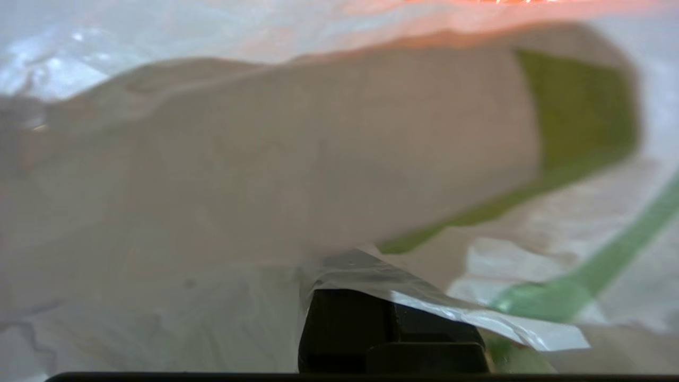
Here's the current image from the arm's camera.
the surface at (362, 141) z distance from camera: 6.2 inches
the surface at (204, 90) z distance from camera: 6.7 inches
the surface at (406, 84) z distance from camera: 6.1 inches
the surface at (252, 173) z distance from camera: 6.4 inches
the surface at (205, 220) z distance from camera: 6.2 inches
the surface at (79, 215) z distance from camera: 6.4 inches
